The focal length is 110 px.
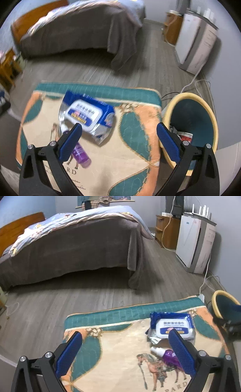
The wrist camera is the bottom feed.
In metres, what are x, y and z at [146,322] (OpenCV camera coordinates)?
(0.075, 0.083, 0.304)

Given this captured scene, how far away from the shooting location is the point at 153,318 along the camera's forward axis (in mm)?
266

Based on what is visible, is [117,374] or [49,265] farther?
[49,265]

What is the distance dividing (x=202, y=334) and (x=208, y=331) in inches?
1.18

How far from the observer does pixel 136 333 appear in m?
0.286

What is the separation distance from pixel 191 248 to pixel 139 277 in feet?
2.049

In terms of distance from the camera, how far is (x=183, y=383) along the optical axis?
0.542 ft

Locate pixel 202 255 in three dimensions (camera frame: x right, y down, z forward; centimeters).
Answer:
(78.4, -39.8, 77.5)

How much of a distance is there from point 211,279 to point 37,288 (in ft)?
5.858

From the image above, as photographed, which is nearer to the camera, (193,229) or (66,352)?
(66,352)

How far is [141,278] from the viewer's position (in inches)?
33.89

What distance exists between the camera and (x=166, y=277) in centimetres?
86.9

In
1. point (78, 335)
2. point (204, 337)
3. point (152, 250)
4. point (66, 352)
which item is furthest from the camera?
point (152, 250)

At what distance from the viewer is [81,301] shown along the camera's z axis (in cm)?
70.8

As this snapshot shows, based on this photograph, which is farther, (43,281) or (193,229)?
(43,281)

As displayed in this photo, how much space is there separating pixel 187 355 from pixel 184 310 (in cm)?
30.2

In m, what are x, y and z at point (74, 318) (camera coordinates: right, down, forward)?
(-0.150, 0.076, 0.322)

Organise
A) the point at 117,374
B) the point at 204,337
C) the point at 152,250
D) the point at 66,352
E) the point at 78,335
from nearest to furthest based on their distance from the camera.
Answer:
the point at 66,352
the point at 78,335
the point at 117,374
the point at 204,337
the point at 152,250

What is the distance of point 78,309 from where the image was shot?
65.8 cm

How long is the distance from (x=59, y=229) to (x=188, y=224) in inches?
44.16

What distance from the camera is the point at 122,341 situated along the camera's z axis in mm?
273

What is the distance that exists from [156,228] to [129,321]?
1728 mm

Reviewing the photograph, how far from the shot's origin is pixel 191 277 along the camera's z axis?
34.50 inches
